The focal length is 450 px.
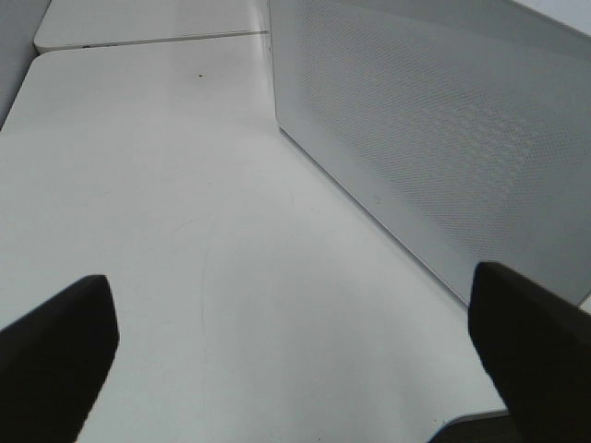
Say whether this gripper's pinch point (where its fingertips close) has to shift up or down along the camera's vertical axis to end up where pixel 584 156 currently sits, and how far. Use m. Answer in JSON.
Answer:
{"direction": "up", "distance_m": 0.055}

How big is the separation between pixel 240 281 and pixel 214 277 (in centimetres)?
2.5

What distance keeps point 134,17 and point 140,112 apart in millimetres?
249

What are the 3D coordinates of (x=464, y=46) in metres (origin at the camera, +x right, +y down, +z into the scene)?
(0.099, -0.090, 0.267)

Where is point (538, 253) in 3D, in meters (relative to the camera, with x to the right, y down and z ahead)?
(0.154, 0.033, 0.289)

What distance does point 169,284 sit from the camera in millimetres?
418

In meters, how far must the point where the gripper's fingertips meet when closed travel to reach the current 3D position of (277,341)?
0.273

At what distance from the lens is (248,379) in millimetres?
360

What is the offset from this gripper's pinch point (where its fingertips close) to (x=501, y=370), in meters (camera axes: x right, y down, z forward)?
(0.049, 0.008, -0.013)

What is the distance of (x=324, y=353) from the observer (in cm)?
37.2

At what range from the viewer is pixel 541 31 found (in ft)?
0.732

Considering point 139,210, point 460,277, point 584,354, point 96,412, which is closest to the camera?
point 584,354

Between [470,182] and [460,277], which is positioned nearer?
[470,182]

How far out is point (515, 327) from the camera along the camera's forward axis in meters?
0.101

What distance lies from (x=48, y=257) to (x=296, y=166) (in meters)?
0.267

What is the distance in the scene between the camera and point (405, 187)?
38.4 cm

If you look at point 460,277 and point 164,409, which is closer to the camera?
point 164,409

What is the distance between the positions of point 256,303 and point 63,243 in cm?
20.6

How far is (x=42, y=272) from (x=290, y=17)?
13.01 inches

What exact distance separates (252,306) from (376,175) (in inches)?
6.36

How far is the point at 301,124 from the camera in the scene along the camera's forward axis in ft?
1.628

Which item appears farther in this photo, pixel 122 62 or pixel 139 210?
pixel 122 62

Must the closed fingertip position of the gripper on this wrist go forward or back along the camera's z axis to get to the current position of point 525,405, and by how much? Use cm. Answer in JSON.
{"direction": "back", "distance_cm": 2.2}

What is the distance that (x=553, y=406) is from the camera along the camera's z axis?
89 millimetres

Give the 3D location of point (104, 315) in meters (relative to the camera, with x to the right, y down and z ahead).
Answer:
(-0.047, 0.029, 0.115)

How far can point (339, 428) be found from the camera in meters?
0.335

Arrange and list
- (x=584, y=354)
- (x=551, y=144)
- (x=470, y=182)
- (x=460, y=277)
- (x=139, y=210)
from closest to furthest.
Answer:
(x=584, y=354)
(x=551, y=144)
(x=470, y=182)
(x=460, y=277)
(x=139, y=210)
